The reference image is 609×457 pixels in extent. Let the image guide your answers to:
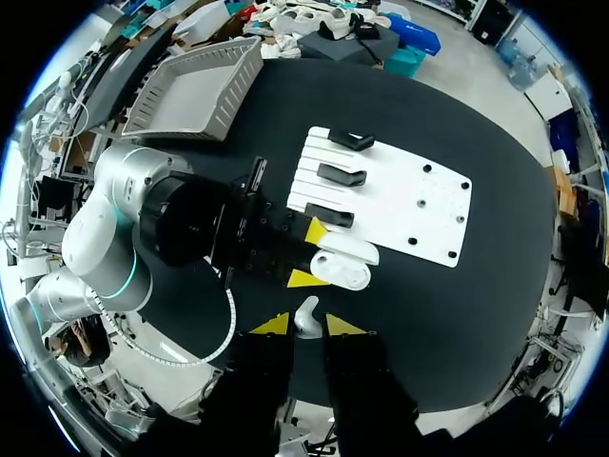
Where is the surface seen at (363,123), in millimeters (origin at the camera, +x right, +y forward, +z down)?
(92, 290, -196)

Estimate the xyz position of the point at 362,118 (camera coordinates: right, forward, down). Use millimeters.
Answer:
(91, 290, -206)

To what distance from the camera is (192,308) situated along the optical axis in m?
0.351

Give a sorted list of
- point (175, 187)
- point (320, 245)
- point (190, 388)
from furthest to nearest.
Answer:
point (190, 388)
point (320, 245)
point (175, 187)

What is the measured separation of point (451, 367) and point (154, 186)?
0.546m

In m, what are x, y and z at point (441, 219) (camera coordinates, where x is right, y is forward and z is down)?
(0.212, 0.271, -0.032)

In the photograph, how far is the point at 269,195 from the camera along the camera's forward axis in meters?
0.317

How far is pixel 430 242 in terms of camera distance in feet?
0.903

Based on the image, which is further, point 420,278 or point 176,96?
point 176,96

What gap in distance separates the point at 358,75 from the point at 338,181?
0.243 m

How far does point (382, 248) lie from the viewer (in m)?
0.294

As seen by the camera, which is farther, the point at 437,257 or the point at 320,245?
the point at 437,257

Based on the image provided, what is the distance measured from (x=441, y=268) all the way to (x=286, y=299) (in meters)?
0.265

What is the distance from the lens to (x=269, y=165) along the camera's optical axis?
31.5cm

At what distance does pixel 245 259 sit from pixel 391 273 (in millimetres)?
224

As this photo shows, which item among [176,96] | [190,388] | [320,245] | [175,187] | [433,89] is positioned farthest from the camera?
[190,388]

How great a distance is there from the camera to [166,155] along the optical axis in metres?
0.168

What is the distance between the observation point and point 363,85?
28.6 centimetres

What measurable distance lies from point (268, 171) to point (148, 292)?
0.284 meters

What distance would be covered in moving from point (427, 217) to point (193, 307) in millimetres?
467

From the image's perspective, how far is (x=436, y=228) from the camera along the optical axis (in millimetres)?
273

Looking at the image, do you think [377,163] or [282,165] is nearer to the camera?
[377,163]

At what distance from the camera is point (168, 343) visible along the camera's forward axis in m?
1.078
